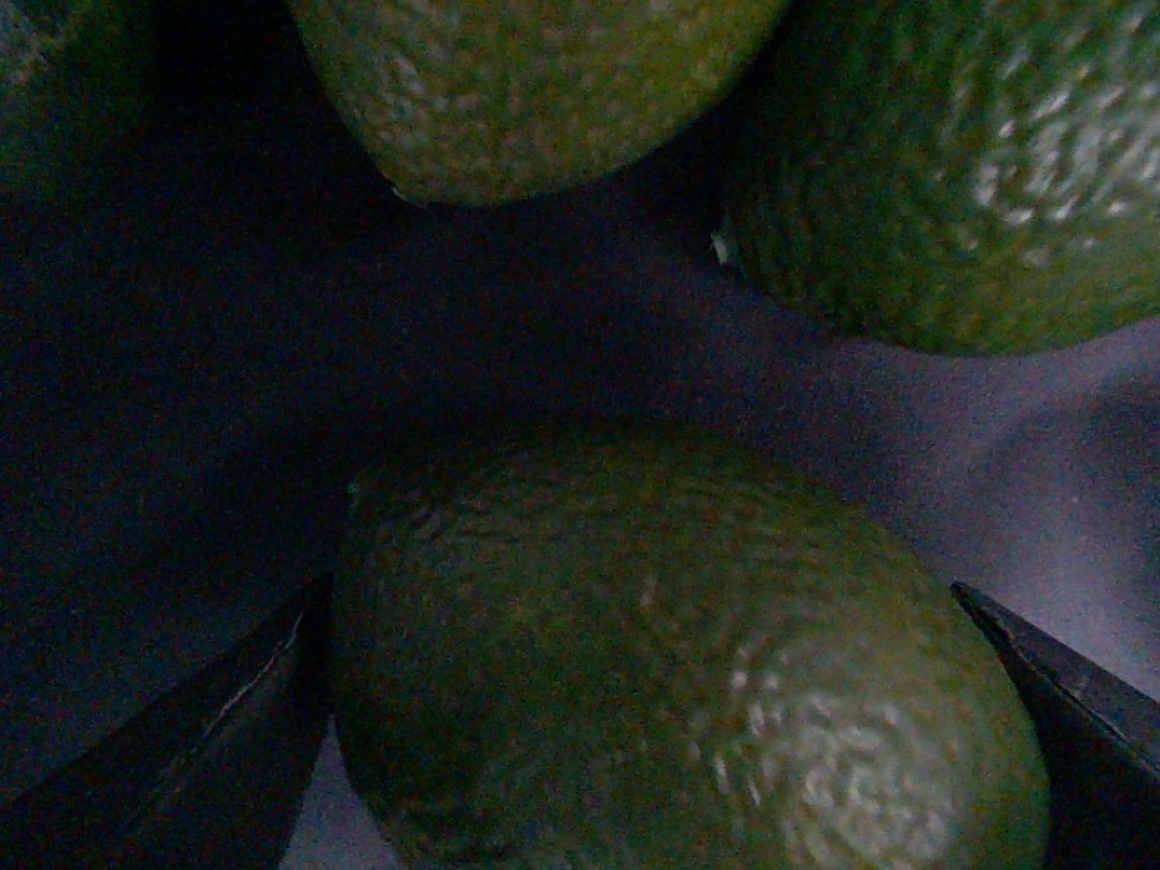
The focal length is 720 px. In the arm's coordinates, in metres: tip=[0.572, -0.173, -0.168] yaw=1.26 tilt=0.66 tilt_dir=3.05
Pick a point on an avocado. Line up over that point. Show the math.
Avocado: pixel (671, 653)
Spot straight below the gripper: (637, 605)
Offset right in the image ≈ 0.006 m
Offset up in the image ≈ 0.000 m
Image right, in the arm's axes = (cos(yaw), sin(yaw)) = (cos(1.26), sin(1.26)) = (0.306, 0.952)
Image up, in the arm's axes = (-sin(yaw), cos(yaw)) = (-0.952, 0.306)
Move = offset right × image right + offset up × image up = 0.006 × (0.306, 0.952) + 0.000 × (-0.952, 0.306) = (0.002, 0.006) m
Target = tip + move = (0.572, -0.173) + (0.002, 0.006) = (0.574, -0.167) m
Length of the move = √(0.002² + 0.006²) = 0.006 m
Already lined up (within 0.02 m)? 0.006 < 0.02, so yes
